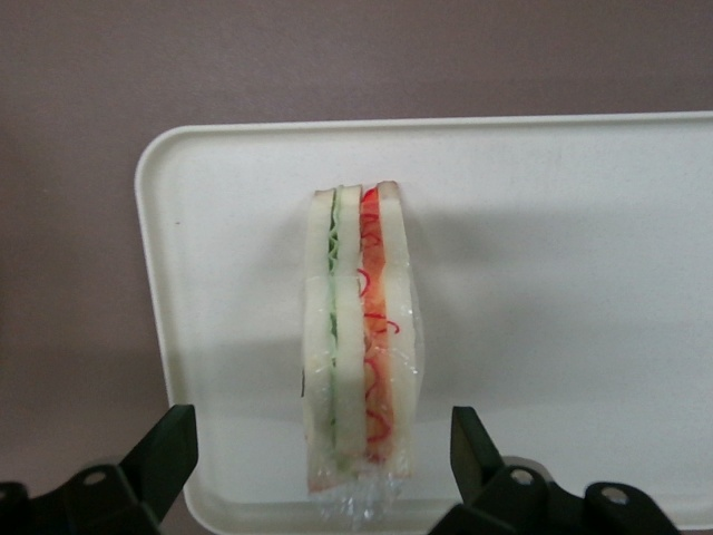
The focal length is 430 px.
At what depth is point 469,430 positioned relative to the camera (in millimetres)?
127

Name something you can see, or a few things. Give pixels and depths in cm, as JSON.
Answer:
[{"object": "cream tray", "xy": [556, 280], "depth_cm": 25.6}, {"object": "sandwich", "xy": [363, 333], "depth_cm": 17.4}]

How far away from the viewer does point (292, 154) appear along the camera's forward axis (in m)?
0.24

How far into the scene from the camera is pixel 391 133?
23.5 centimetres

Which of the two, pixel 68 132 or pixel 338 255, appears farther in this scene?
pixel 68 132

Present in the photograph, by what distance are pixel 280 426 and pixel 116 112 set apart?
210 mm

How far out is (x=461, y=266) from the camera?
0.25 metres

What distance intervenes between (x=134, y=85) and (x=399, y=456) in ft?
0.75

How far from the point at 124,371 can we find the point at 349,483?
7.08 inches

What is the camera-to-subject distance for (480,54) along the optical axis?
226mm

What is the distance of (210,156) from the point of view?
0.24 meters

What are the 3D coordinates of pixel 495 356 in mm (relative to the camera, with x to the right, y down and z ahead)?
(85, 52, 269)

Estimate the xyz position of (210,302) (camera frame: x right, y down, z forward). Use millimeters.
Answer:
(-90, 18, 260)

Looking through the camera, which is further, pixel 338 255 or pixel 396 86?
pixel 396 86

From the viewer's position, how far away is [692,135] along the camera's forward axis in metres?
0.23

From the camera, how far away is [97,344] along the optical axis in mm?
270

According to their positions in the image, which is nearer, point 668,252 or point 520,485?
point 520,485

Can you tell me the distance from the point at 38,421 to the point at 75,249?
0.12 meters
